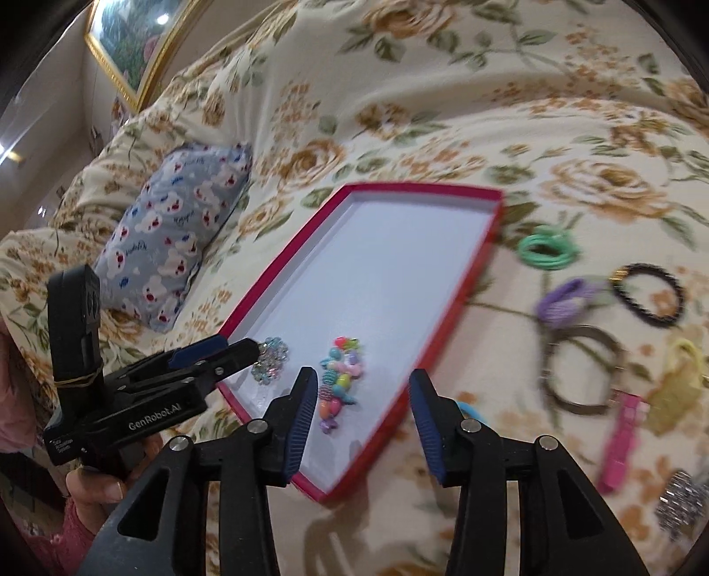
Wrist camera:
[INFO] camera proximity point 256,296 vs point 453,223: point 453,223
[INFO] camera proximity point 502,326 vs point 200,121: point 502,326
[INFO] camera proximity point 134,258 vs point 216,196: point 134,258
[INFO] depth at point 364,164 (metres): 0.447
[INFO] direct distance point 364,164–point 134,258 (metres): 0.538
